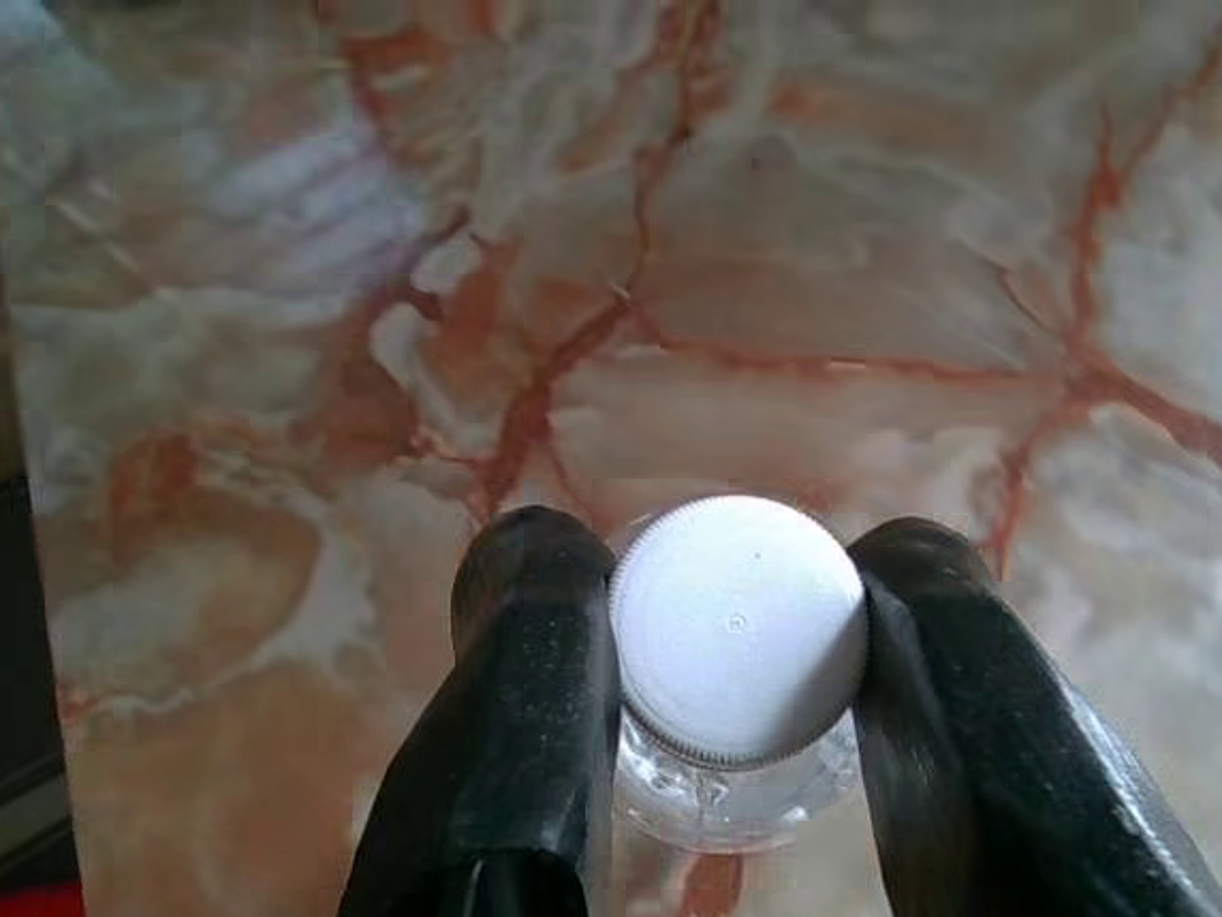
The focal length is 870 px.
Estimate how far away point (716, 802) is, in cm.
10.9
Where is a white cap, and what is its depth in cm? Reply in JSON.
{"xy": [738, 597], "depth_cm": 8.9}
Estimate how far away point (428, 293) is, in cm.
31.3
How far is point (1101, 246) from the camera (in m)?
0.283
